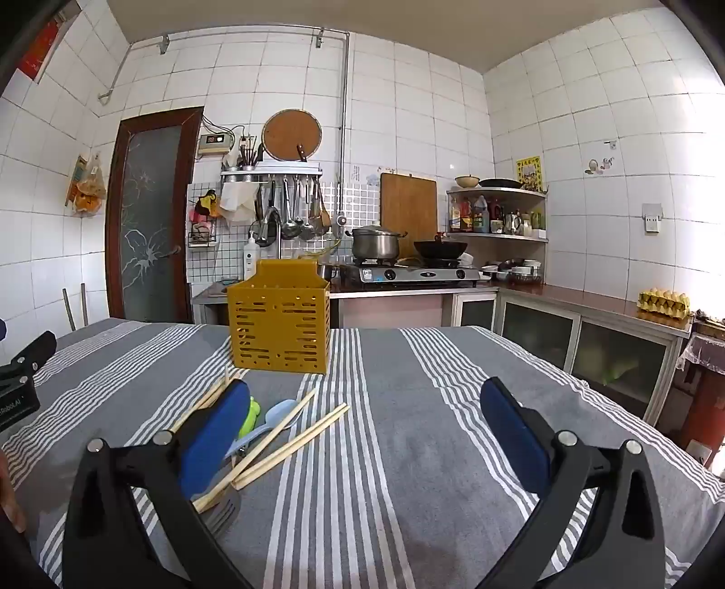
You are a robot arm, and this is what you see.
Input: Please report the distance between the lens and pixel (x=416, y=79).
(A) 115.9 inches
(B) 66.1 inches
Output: (B) 66.1 inches
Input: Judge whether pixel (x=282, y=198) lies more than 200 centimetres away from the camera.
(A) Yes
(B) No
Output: (B) No
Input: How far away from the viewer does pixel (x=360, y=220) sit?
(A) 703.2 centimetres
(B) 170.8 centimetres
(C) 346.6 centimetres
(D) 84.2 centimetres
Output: (B) 170.8 centimetres
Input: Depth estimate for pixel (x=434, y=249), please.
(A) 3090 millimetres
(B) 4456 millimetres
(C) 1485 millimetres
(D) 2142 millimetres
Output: (C) 1485 millimetres
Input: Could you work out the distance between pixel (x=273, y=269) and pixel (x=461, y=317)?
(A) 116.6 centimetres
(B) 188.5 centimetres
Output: (A) 116.6 centimetres
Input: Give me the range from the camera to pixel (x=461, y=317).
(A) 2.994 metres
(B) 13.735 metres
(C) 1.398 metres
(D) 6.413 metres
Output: (C) 1.398 metres
